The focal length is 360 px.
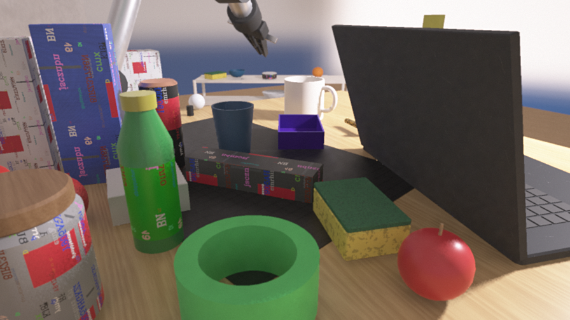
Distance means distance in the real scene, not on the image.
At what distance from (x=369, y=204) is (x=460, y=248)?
105 mm

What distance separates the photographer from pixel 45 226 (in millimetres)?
226

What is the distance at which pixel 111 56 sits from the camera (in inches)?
18.50

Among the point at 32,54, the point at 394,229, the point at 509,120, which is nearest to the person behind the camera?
the point at 509,120

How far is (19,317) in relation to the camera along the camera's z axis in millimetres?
227

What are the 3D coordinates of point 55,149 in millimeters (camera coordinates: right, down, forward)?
(-341, -16, 532)

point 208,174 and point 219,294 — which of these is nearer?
point 219,294

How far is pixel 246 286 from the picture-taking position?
9.46 inches

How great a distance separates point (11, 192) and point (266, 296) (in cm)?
18.1

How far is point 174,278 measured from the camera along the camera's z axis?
1.054 feet

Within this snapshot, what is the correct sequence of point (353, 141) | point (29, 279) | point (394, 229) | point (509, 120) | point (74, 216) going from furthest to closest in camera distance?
point (353, 141)
point (394, 229)
point (509, 120)
point (74, 216)
point (29, 279)

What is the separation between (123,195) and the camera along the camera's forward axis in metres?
0.391

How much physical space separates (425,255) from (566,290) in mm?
142

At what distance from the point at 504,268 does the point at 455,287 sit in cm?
9.9

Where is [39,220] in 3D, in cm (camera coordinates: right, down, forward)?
(-15.2, 3.8, 22.2)

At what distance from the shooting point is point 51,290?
0.767 ft

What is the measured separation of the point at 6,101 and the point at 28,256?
33.0 centimetres

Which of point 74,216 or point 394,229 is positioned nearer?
point 74,216

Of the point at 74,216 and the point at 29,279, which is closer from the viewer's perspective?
the point at 29,279

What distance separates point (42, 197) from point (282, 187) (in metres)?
0.273

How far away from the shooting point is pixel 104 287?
1.019ft

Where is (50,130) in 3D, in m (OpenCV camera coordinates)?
(-0.340, -0.043, 0.519)

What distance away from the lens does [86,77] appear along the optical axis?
0.451 m
